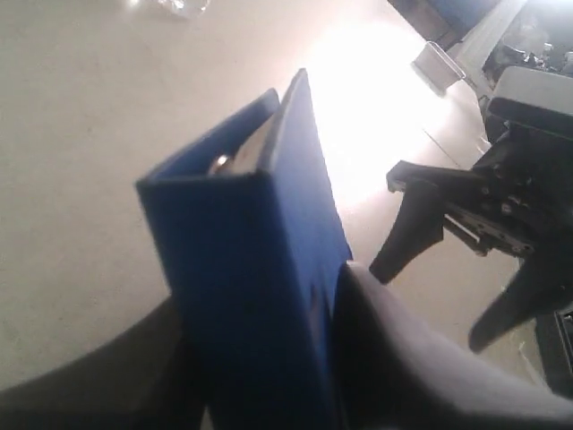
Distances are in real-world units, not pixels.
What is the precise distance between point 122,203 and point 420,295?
0.891 ft

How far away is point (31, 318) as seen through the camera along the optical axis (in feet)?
0.564

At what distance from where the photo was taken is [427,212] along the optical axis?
291 millimetres

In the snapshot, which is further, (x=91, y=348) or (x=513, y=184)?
(x=513, y=184)

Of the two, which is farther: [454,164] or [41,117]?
[454,164]

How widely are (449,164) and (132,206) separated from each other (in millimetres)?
607

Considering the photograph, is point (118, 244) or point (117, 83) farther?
point (117, 83)

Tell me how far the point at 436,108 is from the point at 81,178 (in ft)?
2.789

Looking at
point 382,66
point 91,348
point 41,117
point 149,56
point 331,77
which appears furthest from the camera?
point 382,66

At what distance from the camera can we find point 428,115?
33.69 inches

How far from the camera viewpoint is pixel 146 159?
0.883 feet

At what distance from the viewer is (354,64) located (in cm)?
74.7

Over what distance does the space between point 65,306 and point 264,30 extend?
1.503ft

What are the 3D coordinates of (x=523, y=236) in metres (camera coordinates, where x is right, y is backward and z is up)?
(0.136, -0.253, -0.023)

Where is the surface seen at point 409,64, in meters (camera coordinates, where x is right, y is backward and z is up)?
(0.308, -1.093, 0.323)

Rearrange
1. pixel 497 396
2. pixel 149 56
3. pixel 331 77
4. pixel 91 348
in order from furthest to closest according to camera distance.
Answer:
1. pixel 331 77
2. pixel 149 56
3. pixel 91 348
4. pixel 497 396

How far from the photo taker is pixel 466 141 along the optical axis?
0.921m

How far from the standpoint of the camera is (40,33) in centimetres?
28.2

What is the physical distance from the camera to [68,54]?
286 mm

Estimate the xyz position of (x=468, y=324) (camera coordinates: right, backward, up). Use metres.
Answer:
(0.172, -0.416, -0.121)

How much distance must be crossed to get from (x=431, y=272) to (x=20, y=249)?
359 mm

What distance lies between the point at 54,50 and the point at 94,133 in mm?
70

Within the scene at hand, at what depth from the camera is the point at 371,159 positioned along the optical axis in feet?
1.692
